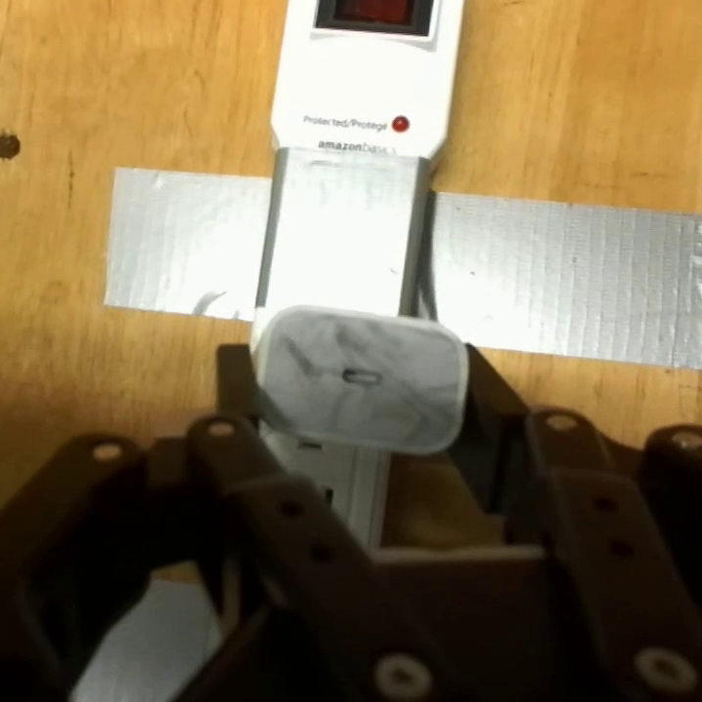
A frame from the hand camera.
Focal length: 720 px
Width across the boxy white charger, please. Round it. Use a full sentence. The breadth of the boxy white charger is about 3 centimetres.
